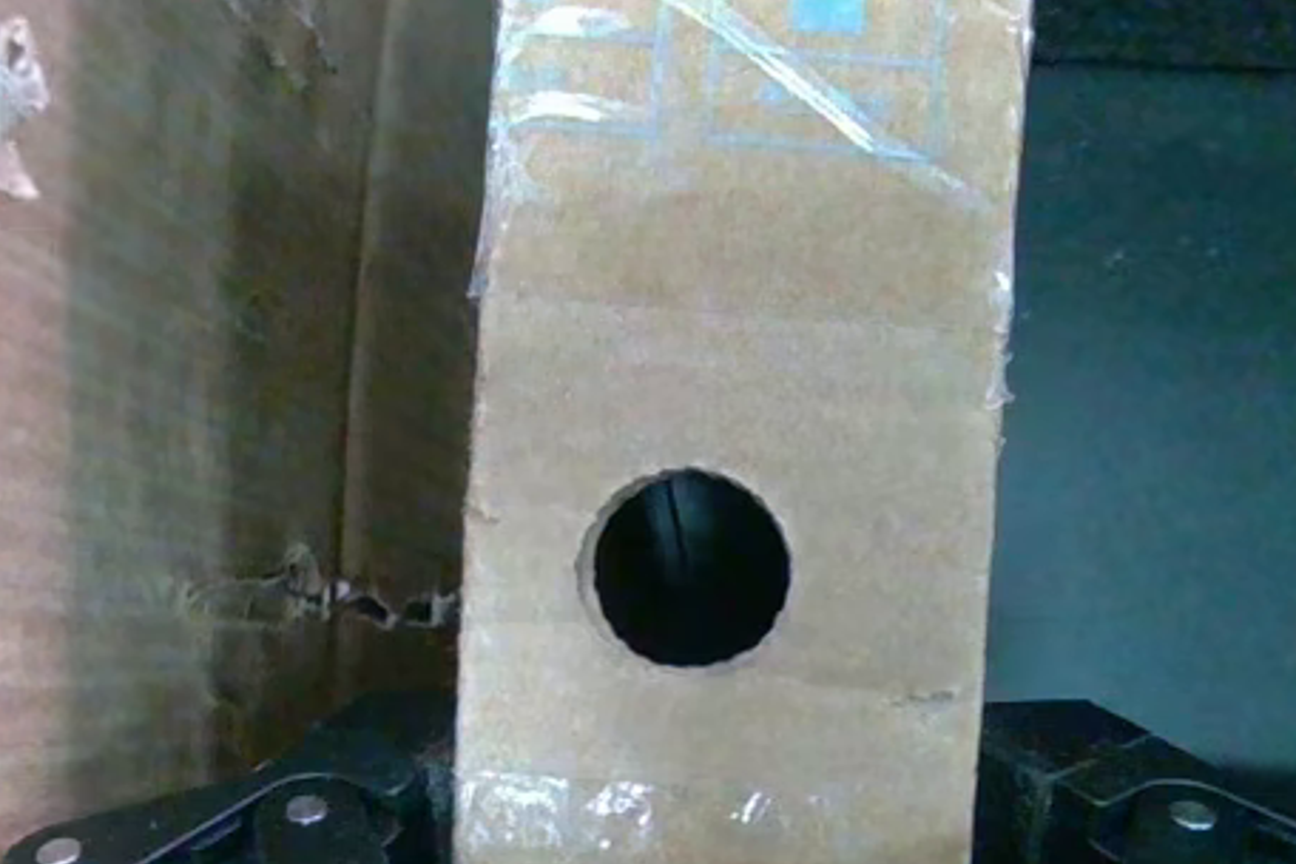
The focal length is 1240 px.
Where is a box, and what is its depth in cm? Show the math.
Position in the image: (760, 66)
Edges: (467, 528), (985, 565)
Size in the image = sqrt((985 - 467)^2 + (565 - 528)^2) = 519 px
Physical size ≈ 5.2 cm
Depth = focal length * physical size / size in the image = 1240 * 5.2 / 519 = 12.4 cm
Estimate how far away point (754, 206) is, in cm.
12.3
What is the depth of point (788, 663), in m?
0.124
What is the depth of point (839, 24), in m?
0.122
